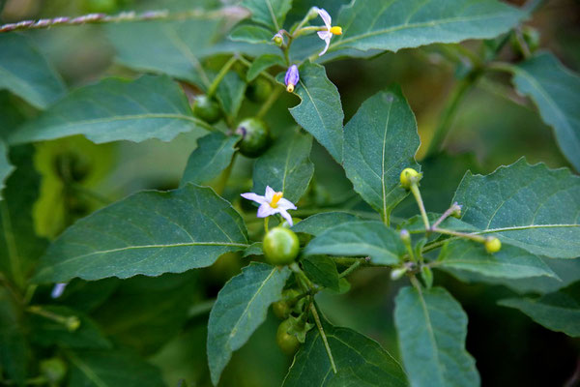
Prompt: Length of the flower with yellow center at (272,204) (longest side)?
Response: 0.012 metres

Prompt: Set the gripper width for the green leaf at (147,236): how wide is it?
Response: 0.018 metres

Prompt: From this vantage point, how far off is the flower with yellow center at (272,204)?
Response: 0.187 metres

